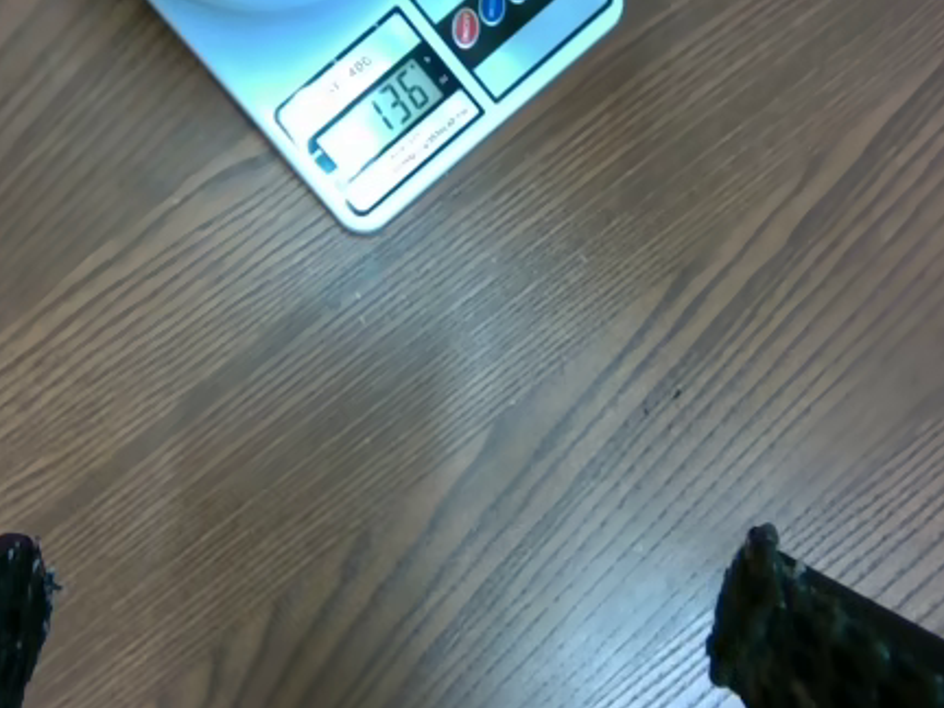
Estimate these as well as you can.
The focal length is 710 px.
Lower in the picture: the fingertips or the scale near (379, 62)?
the fingertips
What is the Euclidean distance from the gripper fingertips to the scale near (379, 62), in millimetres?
237
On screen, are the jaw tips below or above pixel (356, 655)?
above
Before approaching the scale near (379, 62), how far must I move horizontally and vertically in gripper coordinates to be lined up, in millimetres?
6 left; 42 up
